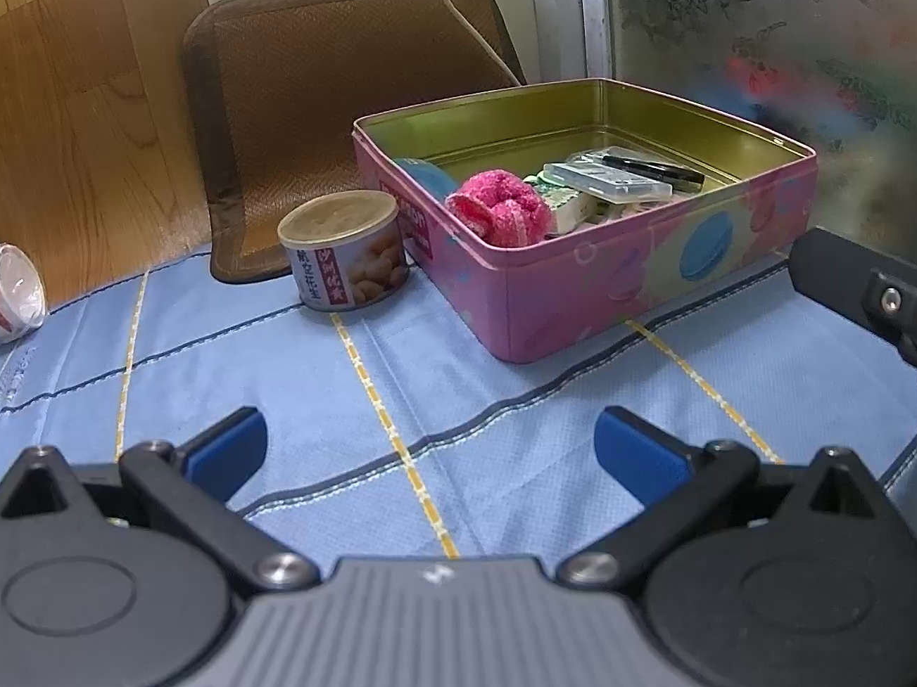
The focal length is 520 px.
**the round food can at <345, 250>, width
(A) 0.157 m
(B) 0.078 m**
(B)

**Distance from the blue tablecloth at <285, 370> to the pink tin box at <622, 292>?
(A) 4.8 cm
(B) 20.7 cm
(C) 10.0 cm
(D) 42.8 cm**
(B)

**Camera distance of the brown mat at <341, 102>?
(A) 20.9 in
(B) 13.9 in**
(A)

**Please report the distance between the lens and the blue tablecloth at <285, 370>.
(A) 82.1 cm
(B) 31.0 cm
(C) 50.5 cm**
(B)

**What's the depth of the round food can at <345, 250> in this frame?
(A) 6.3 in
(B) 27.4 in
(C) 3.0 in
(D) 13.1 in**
(D)

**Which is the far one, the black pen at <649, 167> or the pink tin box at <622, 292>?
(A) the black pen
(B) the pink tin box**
(A)

